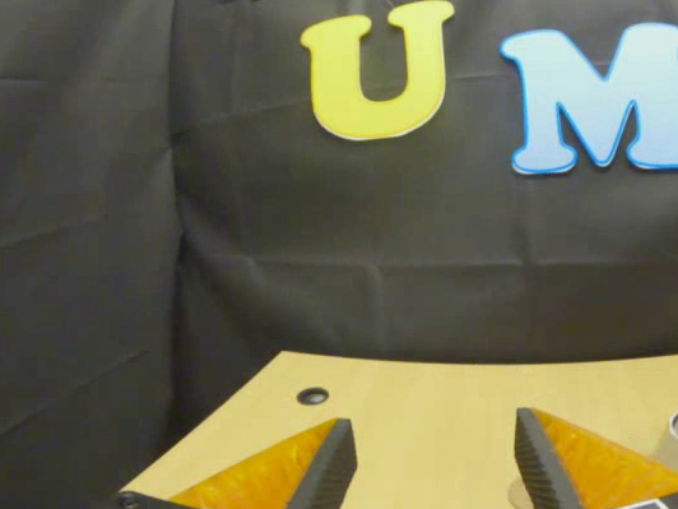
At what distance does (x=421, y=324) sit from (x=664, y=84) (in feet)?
2.595

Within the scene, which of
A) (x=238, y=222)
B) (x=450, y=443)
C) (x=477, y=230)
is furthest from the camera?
(x=238, y=222)

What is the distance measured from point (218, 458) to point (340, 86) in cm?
87.2

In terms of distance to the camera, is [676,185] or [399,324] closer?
[676,185]

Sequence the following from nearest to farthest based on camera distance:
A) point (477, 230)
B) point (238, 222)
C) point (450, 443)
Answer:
point (450, 443) < point (477, 230) < point (238, 222)

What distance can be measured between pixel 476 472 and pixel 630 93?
0.814 metres

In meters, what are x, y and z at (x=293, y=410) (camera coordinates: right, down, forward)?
(-0.098, 0.334, 0.729)

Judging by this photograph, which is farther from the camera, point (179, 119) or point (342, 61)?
point (179, 119)

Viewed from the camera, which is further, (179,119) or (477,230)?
(179,119)

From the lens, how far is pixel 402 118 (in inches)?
31.71

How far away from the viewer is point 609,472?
0.078 meters

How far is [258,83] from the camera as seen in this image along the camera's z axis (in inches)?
36.95

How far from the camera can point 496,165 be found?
0.747 metres

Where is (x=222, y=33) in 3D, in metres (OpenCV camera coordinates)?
(-0.362, -0.679, 0.955)

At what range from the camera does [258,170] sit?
97.4 centimetres

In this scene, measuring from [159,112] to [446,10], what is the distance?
84.0 cm

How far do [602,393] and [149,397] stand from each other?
1149 millimetres

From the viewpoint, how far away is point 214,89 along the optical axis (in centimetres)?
98.7

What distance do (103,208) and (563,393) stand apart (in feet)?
3.732

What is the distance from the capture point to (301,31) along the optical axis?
0.877m

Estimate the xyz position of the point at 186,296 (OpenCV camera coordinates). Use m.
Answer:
(-0.455, 0.140, 1.146)

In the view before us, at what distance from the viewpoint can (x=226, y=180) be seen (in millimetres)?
1019

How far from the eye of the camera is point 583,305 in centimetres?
71.4
